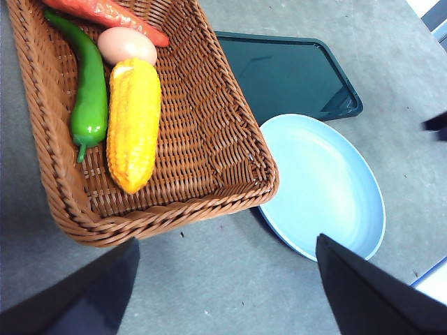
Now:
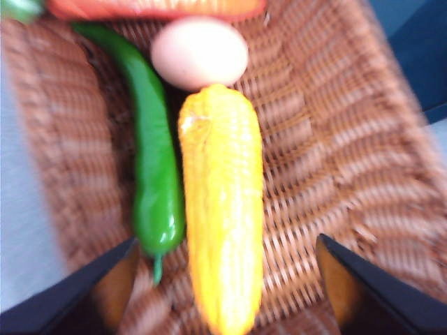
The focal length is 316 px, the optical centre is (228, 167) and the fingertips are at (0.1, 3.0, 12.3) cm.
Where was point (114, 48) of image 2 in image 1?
[72, 32]
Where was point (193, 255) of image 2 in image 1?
[112, 137]
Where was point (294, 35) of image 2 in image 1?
[183, 63]
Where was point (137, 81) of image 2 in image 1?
[86, 49]
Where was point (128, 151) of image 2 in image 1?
[68, 94]
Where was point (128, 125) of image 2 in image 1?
[70, 79]
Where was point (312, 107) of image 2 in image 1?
[191, 99]
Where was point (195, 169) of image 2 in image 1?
[119, 93]
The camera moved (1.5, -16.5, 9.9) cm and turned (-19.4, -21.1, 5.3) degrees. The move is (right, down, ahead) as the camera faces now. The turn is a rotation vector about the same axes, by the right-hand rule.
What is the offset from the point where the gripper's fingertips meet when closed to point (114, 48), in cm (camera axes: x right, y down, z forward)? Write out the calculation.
Same point in image 1: (72, 32)
Lens distortion: small
With the camera's turn undone = (72, 32) rotated by (19.4, 21.1, -5.3) degrees = (165, -81)
Parallax in y = -81 - 48 = -129 px
Pixels from centre = -81 - 167 = -248 px
Depth = (focal length · move down - pixels from centre · move ahead) / parallax = (316 · (-16.5) - (-248) · 9.9) / (-129) = (-5214 - (-2455.2)) / (-129) = -2758.8 / (-129) = 21.4 cm
Right of the camera = (x - centre x) · depth / focal length = (114 - 228) · 21.4 / 316 = -7.7 cm
Down from the camera = (y - centre y) · depth / focal length = (48 - 167) · 21.4 / 316 = -8.1 cm
Offset = (right, down, depth) - fingertips = (-7.7, -8.1, 21.4) - (0.1, 3.0, 12.3) = (-7.8, -11.1, 9.1) cm
Between the fingers? no
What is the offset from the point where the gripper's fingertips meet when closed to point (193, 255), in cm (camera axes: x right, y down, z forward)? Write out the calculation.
Same point in image 1: (112, 137)
Lens distortion: small
With the camera's turn undone = (112, 137) rotated by (19.4, 21.1, -5.3) degrees = (222, 32)
Parallax in y = 32 - 255 = -223 px
Pixels from centre = 32 - 167 = -135 px
Depth = (focal length · move down - pixels from centre · move ahead) / parallax = (316 · (-16.5) - (-135) · 9.9) / (-223) = (-5214 - (-1336.5)) / (-223) = -3877.5 / (-223) = 17.4 cm
Right of the camera = (x - centre x) · depth / focal length = (193 - 228) · 17.4 / 316 = -1.9 cm
Down from the camera = (y - centre y) · depth / focal length = (255 - 167) · 17.4 / 316 = 4.8 cm
Offset = (right, down, depth) - fingertips = (-1.9, 4.8, 17.4) - (0.1, 3.0, 12.3) = (-2.0, 1.8, 5.1) cm
Between the fingers? no
